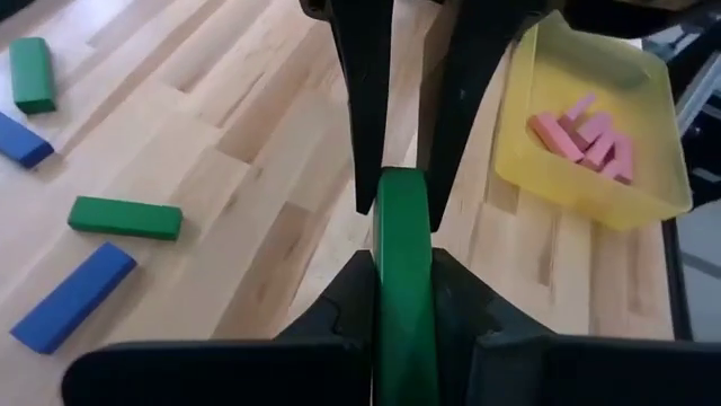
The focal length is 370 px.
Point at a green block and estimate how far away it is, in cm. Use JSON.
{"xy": [108, 215], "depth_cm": 27.5}
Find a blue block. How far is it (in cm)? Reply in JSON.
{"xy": [63, 309], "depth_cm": 24.0}
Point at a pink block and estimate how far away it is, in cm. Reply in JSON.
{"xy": [544, 125], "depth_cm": 43.4}
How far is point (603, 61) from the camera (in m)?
0.500
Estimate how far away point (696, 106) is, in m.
0.476
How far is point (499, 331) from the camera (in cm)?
6.2
